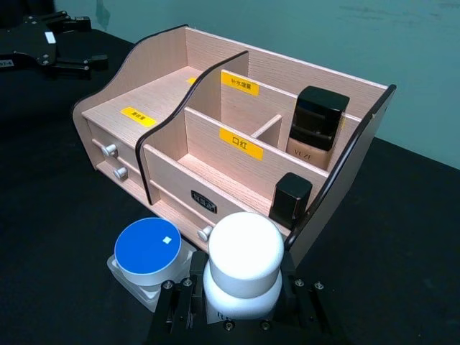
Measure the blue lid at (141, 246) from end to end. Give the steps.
Real size ≈ 5.3 cm
Edges: (115, 246), (180, 246)
Size in the image = 180 - 115 = 65 px
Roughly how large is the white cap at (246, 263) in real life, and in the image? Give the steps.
Real size ≈ 3.9 cm
Edges: (246, 212), (246, 297)
Size in the image = 297 - 212 = 85 px
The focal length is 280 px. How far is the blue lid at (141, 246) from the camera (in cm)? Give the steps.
Depth = focal length · real size / size in the image = 280 · 5.3 / 65 = 22.8 cm
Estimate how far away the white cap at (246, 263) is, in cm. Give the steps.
Depth = focal length · real size / size in the image = 280 · 3.9 / 85 = 12.8 cm
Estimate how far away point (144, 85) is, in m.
0.369
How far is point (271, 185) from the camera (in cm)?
26.4
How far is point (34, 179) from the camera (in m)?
0.355
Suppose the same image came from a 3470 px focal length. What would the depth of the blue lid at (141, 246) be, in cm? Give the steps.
Depth = focal length · real size / size in the image = 3470 · 5.3 / 65 = 282.9 cm
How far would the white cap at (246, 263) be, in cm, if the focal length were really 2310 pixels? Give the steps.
Depth = focal length · real size / size in the image = 2310 · 3.9 / 85 = 106.0 cm
